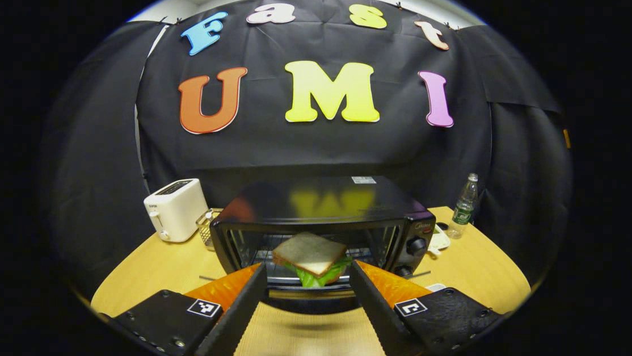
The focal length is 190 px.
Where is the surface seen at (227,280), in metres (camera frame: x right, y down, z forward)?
(-0.063, 0.082, 0.097)

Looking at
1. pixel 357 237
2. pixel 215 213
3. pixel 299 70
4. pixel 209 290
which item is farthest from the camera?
pixel 299 70

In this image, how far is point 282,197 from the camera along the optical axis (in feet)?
0.916

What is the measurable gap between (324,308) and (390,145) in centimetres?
57.8

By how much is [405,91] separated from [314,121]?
1.267 ft

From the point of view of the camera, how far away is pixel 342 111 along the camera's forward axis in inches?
22.23

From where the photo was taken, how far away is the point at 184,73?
465mm

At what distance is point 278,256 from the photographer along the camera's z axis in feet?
0.873

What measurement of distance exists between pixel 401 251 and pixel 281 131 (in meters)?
0.504

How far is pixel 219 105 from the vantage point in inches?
20.55

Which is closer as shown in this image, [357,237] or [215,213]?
[357,237]

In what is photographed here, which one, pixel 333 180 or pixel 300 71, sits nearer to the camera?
pixel 333 180

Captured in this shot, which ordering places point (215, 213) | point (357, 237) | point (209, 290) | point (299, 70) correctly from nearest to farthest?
point (209, 290)
point (357, 237)
point (215, 213)
point (299, 70)

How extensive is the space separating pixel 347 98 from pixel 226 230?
1.848 ft

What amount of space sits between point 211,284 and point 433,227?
10.33 inches

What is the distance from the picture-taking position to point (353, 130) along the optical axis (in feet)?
1.884

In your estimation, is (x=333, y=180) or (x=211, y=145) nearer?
(x=333, y=180)

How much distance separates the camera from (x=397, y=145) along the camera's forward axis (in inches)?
23.34

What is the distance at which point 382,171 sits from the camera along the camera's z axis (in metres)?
0.611

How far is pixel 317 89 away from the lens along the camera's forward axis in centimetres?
54.2

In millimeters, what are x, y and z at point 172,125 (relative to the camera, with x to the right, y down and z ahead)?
(-551, -244, 508)

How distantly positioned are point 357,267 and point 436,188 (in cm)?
71.3

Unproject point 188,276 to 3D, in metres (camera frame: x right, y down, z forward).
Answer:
(-0.276, 0.239, 0.262)
